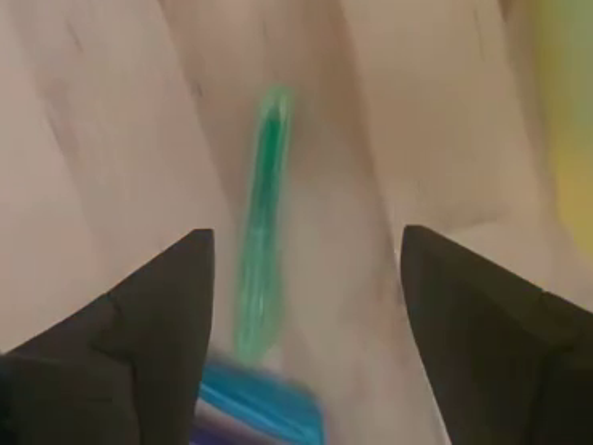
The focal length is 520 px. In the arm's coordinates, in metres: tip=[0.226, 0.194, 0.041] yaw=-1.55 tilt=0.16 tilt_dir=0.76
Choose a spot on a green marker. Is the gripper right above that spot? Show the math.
Green marker: pixel (265, 224)
Where the gripper would land: (316, 176)
Error right in the image: about -0.016 m
Error up in the image: about -0.016 m
Image right, in the arm's axes = (cos(yaw), sin(yaw)) = (cos(-1.55), sin(-1.55)) = (0.021, -1.000)
Image up, in the arm's axes = (-sin(yaw), cos(yaw)) = (1.000, 0.021)
Move = error right * image right + error up * image up = -0.016 * (0.021, -1.000) + (-0.016) * (1.000, 0.021) = (-0.016, 0.016) m
Goal = tip + move = (0.226, 0.194) + (-0.016, 0.016) = (0.210, 0.210) m
Length of the move = sqrt((-0.016)^2 + 0.016^2) = 0.023 m
Lined up (within 0.02 m)? 0.023 >= 0.02, so no
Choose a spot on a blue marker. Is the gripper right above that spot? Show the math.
Blue marker: pixel (258, 407)
Where the gripper would land: (316, 176)
Error right in the image: about -0.018 m
Error up in the image: about -0.084 m
Image right, in the arm's axes = (cos(yaw), sin(yaw)) = (cos(-1.55), sin(-1.55)) = (0.021, -1.000)
Image up, in the arm's axes = (-sin(yaw), cos(yaw)) = (1.000, 0.021)
Move = error right * image right + error up * image up = -0.018 * (0.021, -1.000) + (-0.084) * (1.000, 0.021) = (-0.084, 0.016) m
Goal = tip + move = (0.226, 0.194) + (-0.084, 0.016) = (0.142, 0.210) m
Length of the move = sqrt((-0.084)^2 + 0.016^2) = 0.086 m
Lined up (within 0.02 m)? 0.086 >= 0.02, so no
